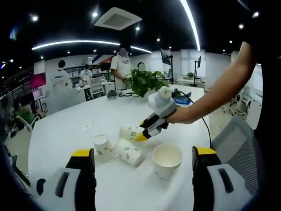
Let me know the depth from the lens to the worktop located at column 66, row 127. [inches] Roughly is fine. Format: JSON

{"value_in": 17}

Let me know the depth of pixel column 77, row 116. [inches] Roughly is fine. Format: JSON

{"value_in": 24}

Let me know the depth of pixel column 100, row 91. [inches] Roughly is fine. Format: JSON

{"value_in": 114}

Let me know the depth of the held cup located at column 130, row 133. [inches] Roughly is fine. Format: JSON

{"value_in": 13}

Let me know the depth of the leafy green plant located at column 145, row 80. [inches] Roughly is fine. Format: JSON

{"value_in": 31}

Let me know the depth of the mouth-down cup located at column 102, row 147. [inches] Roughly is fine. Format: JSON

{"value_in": 10}

